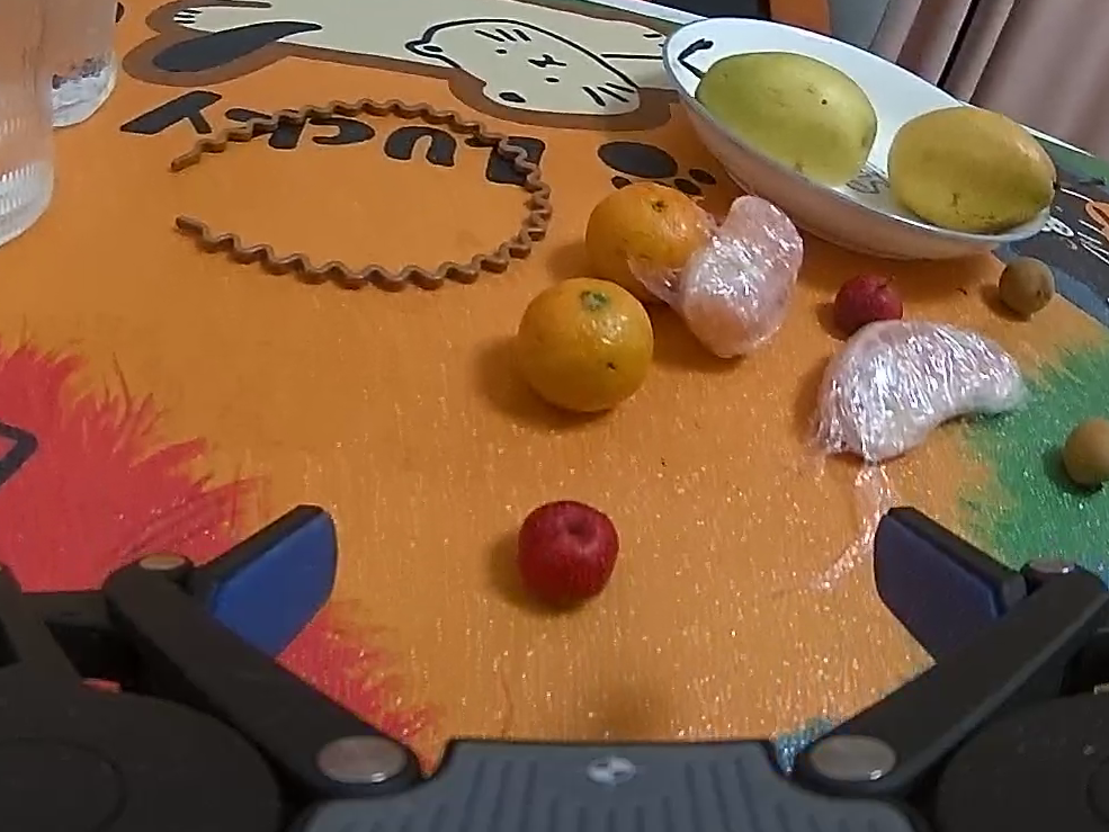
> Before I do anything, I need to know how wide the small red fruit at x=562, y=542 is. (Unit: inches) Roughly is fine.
1 inch
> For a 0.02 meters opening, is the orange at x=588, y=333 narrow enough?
no
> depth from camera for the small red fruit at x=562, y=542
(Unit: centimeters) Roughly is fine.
19 centimeters
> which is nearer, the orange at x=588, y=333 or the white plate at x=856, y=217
the orange
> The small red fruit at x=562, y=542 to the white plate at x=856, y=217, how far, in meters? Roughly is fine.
0.19 meters
